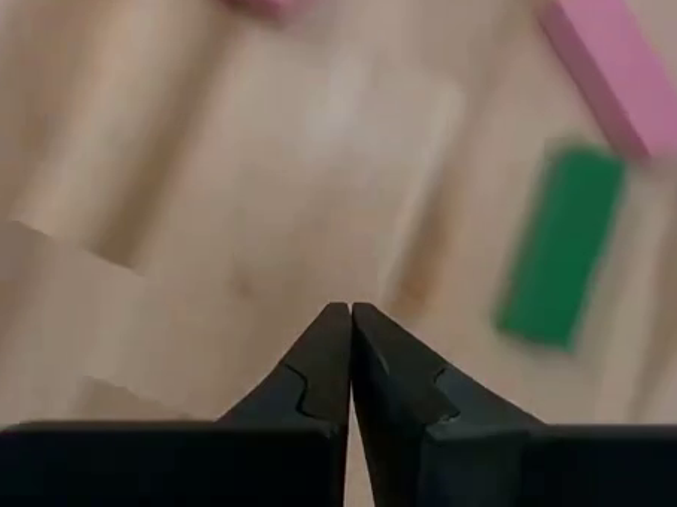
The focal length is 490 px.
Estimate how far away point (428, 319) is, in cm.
18.3
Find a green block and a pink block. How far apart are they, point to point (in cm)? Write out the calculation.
Green block: pixel (571, 218), depth ≈ 18.1 cm
Pink block: pixel (589, 21), depth ≈ 17.6 cm
Offset in the image plane ≈ 7.3 cm
Depth offset = 18.1 - 17.6 = 0.5 cm
Straight-line distance = √(offset in the image plane² + depth offset²) = √(7.3² + 0.5²) = 7.3 cm
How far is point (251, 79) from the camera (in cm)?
18.2
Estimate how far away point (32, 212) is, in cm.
17.4
